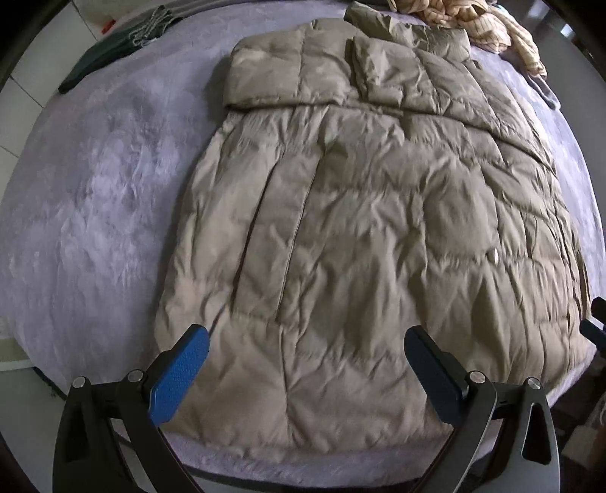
What's the distance to point column 417, row 239 from the camera position (cm)?
Answer: The camera is separated from point column 417, row 239 by 16.0 cm.
Report the depth value at point column 364, row 92. Give it in cm.
Answer: Point column 364, row 92 has a depth from the camera of 20.5 cm.
Please compute the straight-line distance between point column 278, row 312 and point column 417, row 239. Give it in cm.
Answer: The segment joining point column 278, row 312 and point column 417, row 239 has a length of 11.6 cm.
What's the length of the vector from point column 389, row 263 to point column 409, row 145 (cm)?
Answer: As the crow flies, point column 389, row 263 to point column 409, row 145 is 11.4 cm.
Of point column 278, row 312 and point column 366, row 103, which one is farther from the camera?
Answer: Depth comparison of point column 366, row 103 and point column 278, row 312: the farther is point column 366, row 103.
Work out how far point column 364, row 92 is from point column 231, row 298. Give it in cm.
Answer: From point column 364, row 92 to point column 231, row 298 it is 24.8 cm.
What's the range from the camera to point column 409, row 145 (cm)?
Answer: From where the picture was taken, point column 409, row 145 is about 18.0 cm away.
